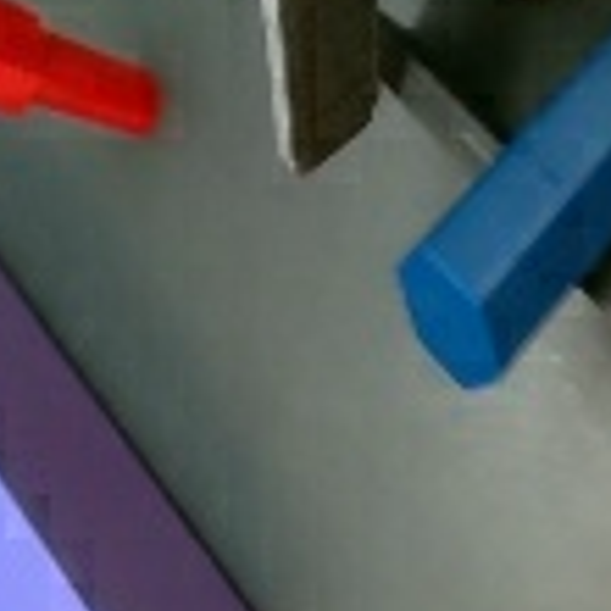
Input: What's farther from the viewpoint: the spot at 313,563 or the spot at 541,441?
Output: The spot at 313,563.
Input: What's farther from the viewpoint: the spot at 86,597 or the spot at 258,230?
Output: The spot at 258,230.
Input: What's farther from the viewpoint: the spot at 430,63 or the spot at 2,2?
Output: The spot at 2,2.
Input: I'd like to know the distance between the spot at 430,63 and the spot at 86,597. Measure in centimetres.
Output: Approximately 12.7 centimeters.
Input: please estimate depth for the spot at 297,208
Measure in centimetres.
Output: Approximately 25.0 centimeters.
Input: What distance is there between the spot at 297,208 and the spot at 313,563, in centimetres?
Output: Approximately 7.5 centimeters.
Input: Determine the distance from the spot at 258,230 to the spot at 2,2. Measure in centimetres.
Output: Approximately 7.5 centimeters.
